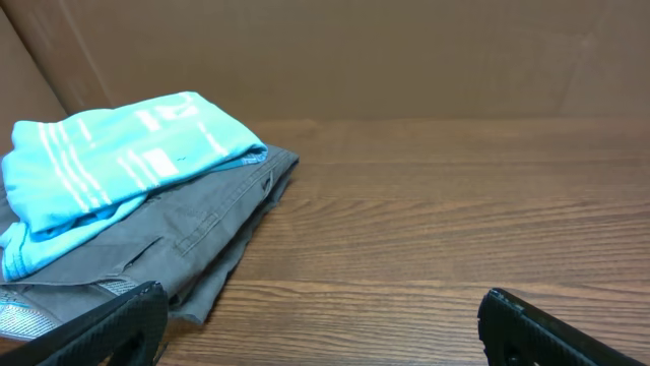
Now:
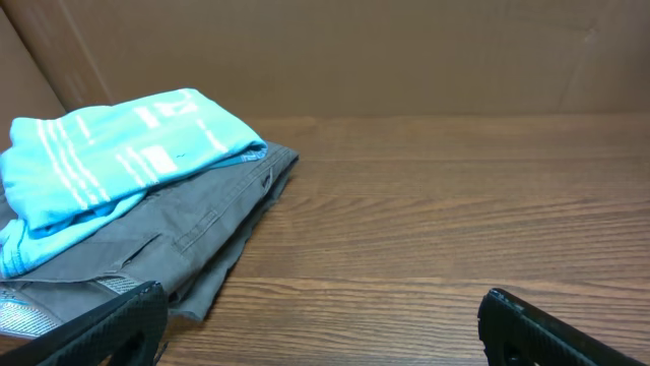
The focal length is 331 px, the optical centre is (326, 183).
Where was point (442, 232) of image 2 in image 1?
[441, 235]
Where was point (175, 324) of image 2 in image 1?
[175, 327]
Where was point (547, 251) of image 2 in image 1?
[547, 254]
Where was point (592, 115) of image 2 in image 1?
[591, 118]
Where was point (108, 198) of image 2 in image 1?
[109, 201]
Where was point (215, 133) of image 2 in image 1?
[216, 136]
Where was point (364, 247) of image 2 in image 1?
[364, 250]
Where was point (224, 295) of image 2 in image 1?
[225, 298]
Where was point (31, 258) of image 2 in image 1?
[33, 261]
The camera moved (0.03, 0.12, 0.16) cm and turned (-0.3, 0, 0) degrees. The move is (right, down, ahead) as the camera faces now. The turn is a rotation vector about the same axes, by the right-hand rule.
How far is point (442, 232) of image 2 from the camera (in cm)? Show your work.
Match in image 1: (441, 235)
Lens distortion: small
With the camera's turn undone = (441, 235) rotated by (0.3, 0, 0) degrees = (441, 233)
Disparity in x = 441 − 442 = -1 px, too small to triangulate
Depth by eye ≈ 34.5 cm
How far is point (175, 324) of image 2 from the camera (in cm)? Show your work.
Match in image 1: (175, 327)
Lens distortion: small
With the camera's turn undone = (175, 327) rotated by (0.3, 0, 0) degrees = (175, 325)
Disparity in y = 325 − 324 = 1 px, too small to triangulate
Depth by eye ≈ 26.6 cm
